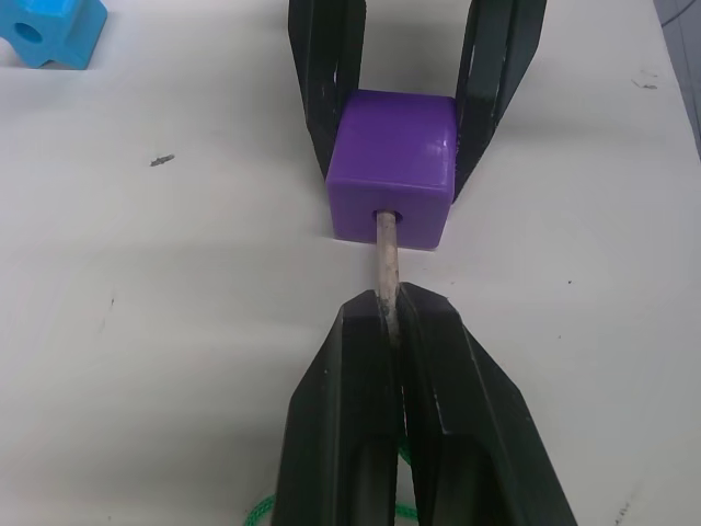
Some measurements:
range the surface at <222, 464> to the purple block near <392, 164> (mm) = 79
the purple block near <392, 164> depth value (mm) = 99
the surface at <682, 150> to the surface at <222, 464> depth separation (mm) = 30
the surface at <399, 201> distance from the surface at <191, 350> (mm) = 64
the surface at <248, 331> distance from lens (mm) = 110
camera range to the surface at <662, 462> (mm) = 97
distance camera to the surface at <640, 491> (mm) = 94
